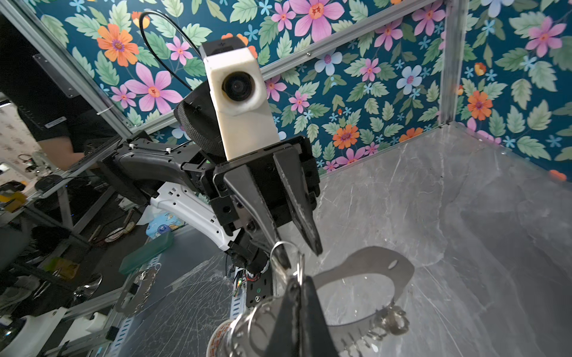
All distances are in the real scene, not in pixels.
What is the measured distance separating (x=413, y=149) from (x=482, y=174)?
19.9 cm

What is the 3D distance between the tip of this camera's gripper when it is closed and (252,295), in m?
0.50

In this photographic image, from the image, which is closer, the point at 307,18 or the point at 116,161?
the point at 116,161

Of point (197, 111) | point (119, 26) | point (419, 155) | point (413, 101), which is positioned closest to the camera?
point (197, 111)

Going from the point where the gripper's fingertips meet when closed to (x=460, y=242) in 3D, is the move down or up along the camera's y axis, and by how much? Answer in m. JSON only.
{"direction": "down", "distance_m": 0.095}

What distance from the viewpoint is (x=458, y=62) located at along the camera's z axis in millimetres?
639

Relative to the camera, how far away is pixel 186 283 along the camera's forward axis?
622 mm

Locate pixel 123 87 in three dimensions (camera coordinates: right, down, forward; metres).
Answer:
(-0.500, -0.226, 0.566)

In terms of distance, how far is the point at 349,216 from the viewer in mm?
594

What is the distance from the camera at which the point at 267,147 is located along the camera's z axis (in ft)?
0.59

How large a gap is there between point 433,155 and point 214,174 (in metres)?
0.69

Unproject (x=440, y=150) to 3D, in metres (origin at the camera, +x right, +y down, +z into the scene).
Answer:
(0.452, -0.064, 0.650)

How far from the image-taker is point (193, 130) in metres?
0.21

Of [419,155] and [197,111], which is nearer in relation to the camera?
[197,111]

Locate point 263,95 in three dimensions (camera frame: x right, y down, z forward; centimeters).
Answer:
(-2.6, -5.2, 14.5)

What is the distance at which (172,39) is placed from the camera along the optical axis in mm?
527

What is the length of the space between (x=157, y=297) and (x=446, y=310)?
2.535 ft

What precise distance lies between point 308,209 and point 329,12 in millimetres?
604

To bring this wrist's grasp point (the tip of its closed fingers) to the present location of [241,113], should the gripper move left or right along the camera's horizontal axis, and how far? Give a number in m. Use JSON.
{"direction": "left", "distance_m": 0.043}

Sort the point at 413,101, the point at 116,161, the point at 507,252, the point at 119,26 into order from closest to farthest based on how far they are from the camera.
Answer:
the point at 116,161
the point at 507,252
the point at 119,26
the point at 413,101

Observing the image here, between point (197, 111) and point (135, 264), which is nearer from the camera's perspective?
point (197, 111)

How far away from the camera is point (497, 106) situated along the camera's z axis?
0.57 m

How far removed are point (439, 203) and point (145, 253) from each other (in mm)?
1010

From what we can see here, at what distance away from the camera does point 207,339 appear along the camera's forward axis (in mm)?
484

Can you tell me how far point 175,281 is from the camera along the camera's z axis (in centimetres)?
64.5

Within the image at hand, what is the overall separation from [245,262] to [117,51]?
2.001ft

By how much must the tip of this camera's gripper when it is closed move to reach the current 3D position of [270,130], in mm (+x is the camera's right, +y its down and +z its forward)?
(-24, -86, 84)
